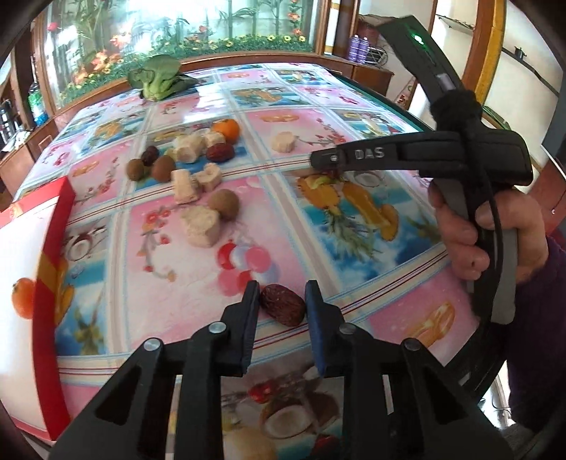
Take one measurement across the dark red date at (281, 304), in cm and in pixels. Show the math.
Real size ≈ 1.9 cm
Edges: (273, 319), (290, 289)
Size in pixels = √((290 - 273)² + (319 - 289)²) = 34 px
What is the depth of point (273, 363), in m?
0.100
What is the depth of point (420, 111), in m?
1.032
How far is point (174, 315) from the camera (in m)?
0.112
